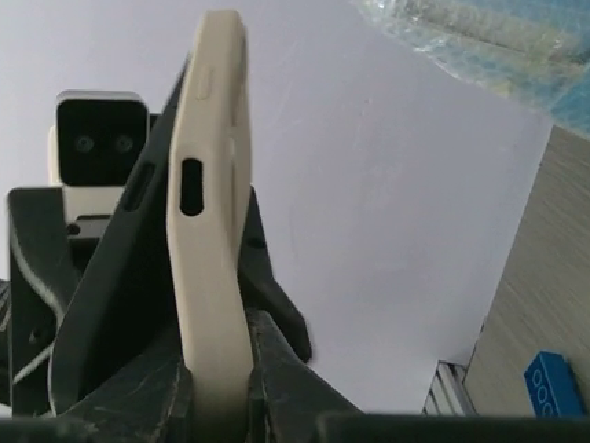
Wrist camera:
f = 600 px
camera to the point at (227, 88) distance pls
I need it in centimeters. Around 13.6 centimeters
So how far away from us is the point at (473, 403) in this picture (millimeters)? Around 657 millimeters
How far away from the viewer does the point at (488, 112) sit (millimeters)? Around 679 millimeters
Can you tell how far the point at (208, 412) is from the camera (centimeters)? Around 10.3 centimeters
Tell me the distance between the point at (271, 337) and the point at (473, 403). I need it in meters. Around 0.604 meters
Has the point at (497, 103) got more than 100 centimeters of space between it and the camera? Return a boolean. False
